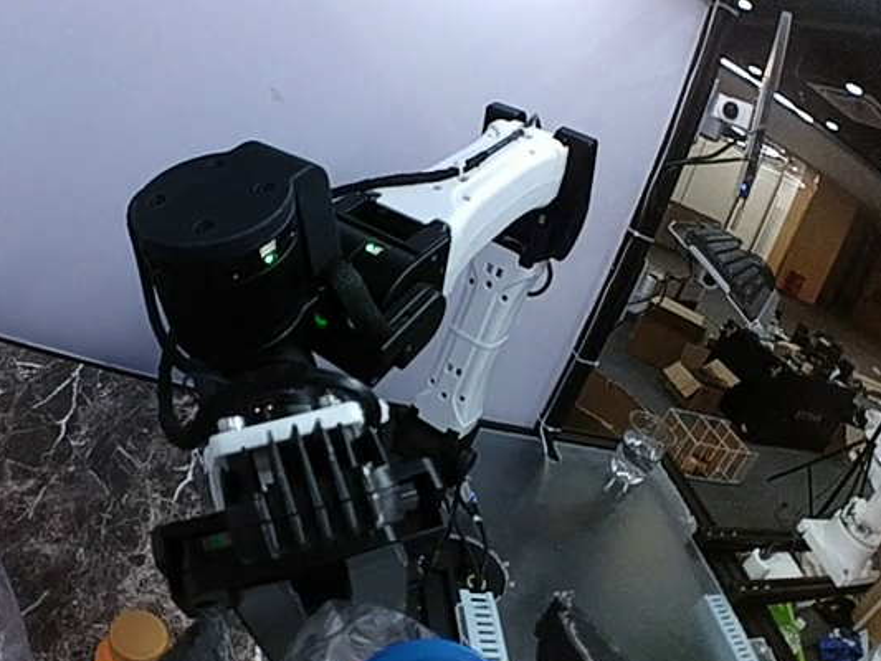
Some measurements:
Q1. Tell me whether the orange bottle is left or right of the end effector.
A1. That's left.

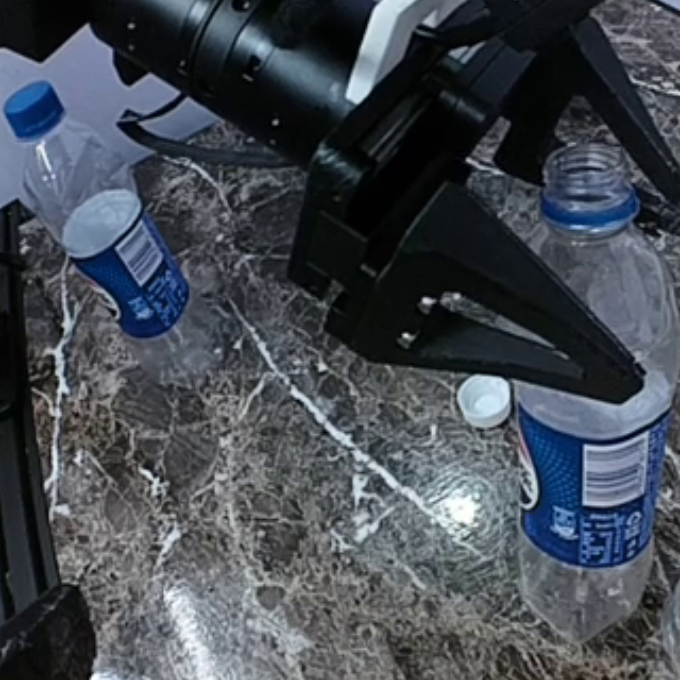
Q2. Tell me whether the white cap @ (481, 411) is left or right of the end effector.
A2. That's right.

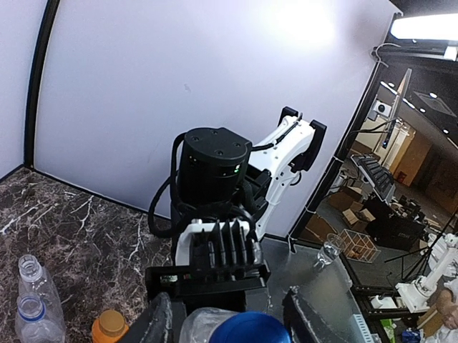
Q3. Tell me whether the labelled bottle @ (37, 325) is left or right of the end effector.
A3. That's left.

